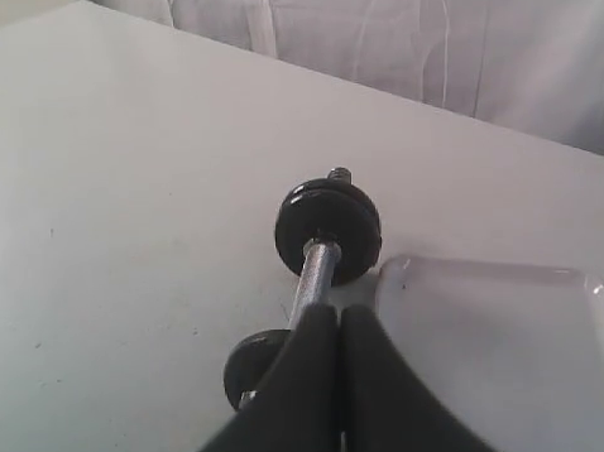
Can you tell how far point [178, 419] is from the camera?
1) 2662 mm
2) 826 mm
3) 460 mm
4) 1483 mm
3)

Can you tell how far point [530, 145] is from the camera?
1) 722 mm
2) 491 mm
1)

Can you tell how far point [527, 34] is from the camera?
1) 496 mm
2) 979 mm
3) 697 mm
3)

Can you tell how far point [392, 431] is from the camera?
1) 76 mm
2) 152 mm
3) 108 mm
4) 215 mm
1)

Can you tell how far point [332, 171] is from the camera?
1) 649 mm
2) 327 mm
1)

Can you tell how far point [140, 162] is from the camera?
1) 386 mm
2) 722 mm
2)

